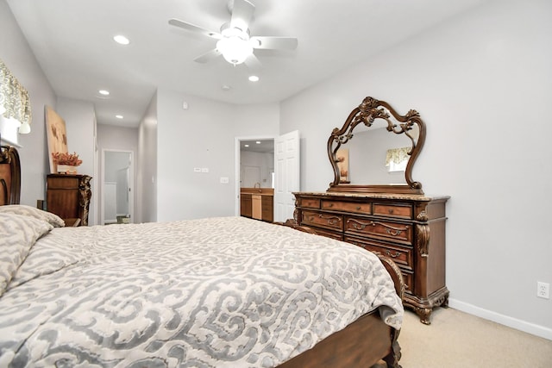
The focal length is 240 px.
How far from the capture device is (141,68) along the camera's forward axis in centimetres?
333

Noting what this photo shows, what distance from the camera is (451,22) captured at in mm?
2309

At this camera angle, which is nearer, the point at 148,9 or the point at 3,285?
the point at 3,285

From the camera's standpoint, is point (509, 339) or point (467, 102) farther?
point (467, 102)

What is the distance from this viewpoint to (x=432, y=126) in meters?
2.44

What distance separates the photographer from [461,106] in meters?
2.24

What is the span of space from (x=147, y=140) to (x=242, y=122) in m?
1.99

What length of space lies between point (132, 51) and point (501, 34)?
3.71 meters

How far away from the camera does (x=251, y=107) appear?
4.78 meters

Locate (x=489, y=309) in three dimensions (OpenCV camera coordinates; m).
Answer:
(1.80, 1.06, 2.05)

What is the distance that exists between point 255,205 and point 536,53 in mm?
6615

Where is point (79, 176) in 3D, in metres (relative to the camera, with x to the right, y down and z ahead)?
(-2.70, -0.11, 3.36)

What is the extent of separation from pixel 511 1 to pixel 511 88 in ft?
2.32

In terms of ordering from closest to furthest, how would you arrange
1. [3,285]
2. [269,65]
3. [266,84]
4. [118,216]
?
1. [3,285]
2. [269,65]
3. [266,84]
4. [118,216]

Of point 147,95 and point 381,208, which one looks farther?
point 147,95

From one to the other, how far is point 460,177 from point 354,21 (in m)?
1.79

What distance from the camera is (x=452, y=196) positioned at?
2.28 meters

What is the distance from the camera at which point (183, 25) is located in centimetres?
194

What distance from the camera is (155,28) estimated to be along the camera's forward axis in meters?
2.47

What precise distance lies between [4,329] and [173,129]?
392 cm

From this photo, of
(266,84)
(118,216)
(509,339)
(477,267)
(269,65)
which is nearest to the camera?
(509,339)

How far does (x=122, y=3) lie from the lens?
215 cm

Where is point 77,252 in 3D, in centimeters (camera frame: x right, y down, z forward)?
(-89, 30, 109)
